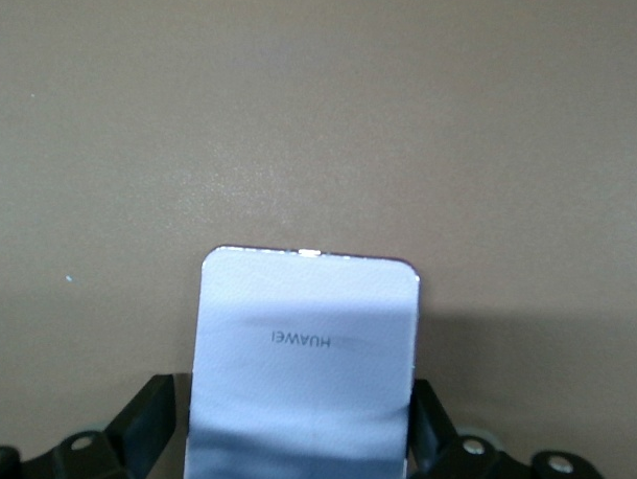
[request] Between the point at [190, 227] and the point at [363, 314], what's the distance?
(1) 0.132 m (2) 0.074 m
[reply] 2
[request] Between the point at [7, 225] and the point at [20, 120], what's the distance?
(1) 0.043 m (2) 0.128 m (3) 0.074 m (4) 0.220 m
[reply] 1
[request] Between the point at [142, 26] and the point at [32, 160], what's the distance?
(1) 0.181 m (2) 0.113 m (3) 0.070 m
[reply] 3
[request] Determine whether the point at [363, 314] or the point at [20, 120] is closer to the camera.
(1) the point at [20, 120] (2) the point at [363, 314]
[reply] 2
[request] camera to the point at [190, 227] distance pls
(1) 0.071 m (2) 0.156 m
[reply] 2
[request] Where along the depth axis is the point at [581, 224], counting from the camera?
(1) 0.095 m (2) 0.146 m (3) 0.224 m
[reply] 2
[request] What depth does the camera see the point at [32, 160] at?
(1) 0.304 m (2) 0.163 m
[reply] 2
